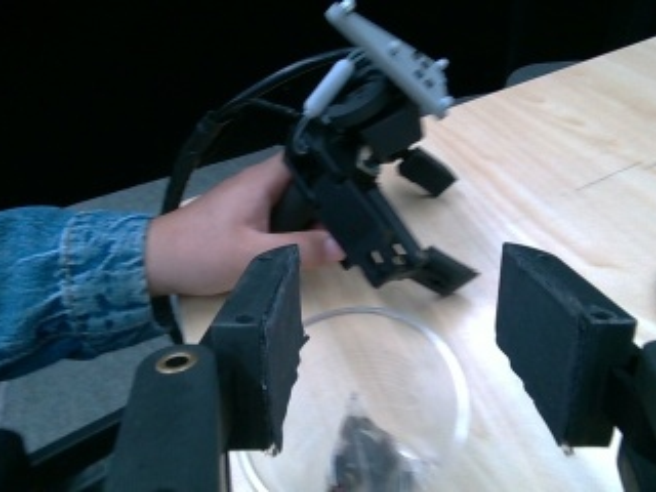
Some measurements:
how far away is the spot at pixel (538,181) from the spot at pixel (568,101)
Measure in inches.
4.9
How far away from the viewer does the spot at pixel (568,101) sit, in inches?
15.4
the spot at pixel (609,42) or the spot at pixel (17,238) nearer to camera
spot at pixel (17,238)
I'd like the distance from the camera to the spot at pixel (634,261). Measure in inches.
10.2
Which is at less depth: the spot at pixel (68,244) or the spot at pixel (538,181)?
spot at pixel (68,244)
What's the depth of the spot at pixel (152,197) in this frame, in inches?
49.4
